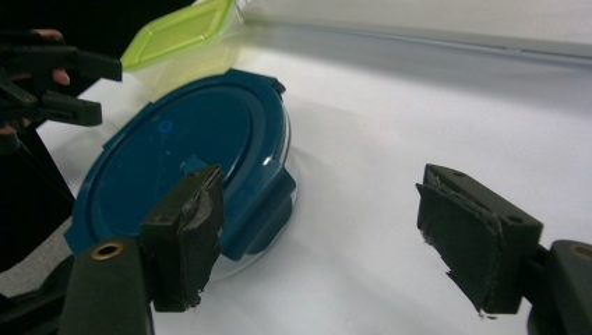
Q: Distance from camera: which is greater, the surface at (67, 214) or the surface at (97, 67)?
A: The surface at (67, 214).
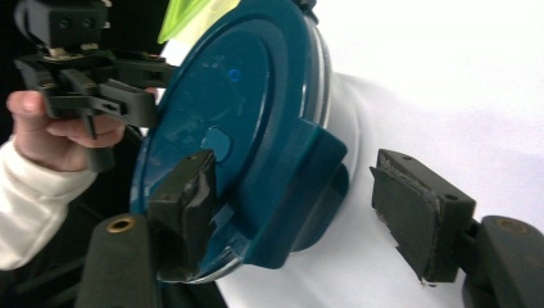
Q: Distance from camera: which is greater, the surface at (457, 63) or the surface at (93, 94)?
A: The surface at (93, 94).
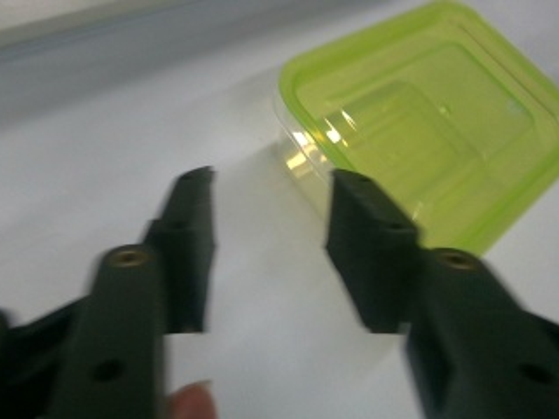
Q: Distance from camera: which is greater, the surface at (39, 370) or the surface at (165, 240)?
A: The surface at (165, 240).
